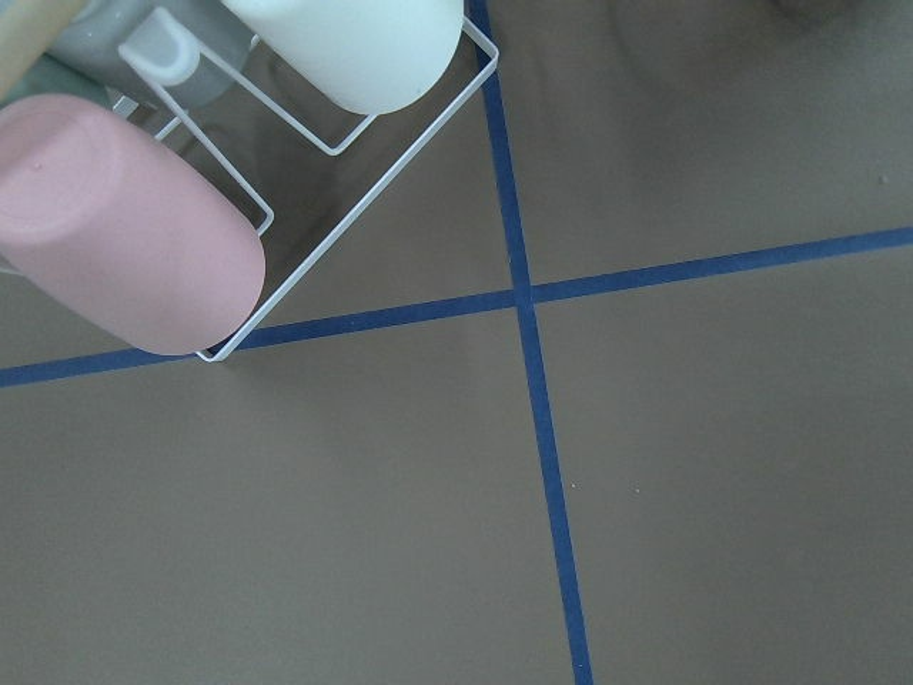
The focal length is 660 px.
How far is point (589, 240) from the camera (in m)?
0.36
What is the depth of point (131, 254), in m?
0.23
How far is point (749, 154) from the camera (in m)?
0.36
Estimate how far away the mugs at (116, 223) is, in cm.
23.3
